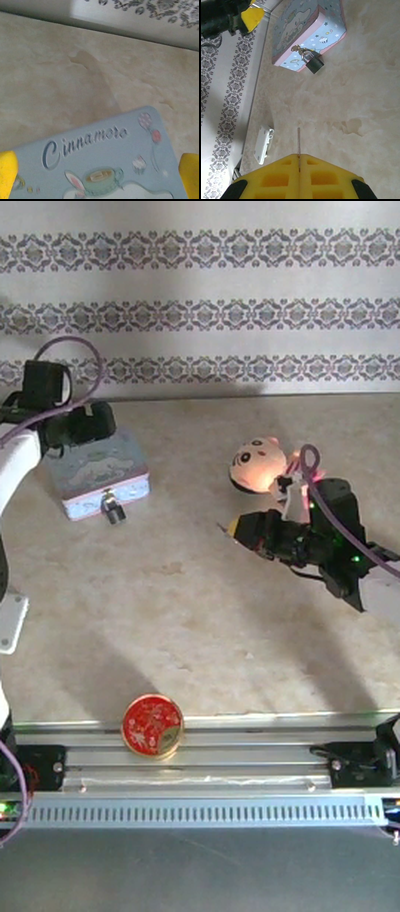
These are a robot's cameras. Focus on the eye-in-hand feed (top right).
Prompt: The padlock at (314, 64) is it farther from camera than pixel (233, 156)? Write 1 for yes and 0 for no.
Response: 0

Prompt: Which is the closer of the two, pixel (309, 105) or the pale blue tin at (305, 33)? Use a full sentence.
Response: Looking at pixel (309, 105) and the pale blue tin at (305, 33), the camera sits closer to the pale blue tin at (305, 33).

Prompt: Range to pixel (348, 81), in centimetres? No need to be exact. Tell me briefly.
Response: In this image, the depth of pixel (348, 81) is roughly 29cm.

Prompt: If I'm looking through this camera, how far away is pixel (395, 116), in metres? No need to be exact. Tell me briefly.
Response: Pixel (395, 116) sits 0.21m from the camera.

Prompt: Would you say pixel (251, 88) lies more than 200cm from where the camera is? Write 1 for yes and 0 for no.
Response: 0

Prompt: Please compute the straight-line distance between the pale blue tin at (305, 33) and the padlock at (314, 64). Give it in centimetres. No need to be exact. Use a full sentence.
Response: Between the pale blue tin at (305, 33) and the padlock at (314, 64), the distance is 7cm.

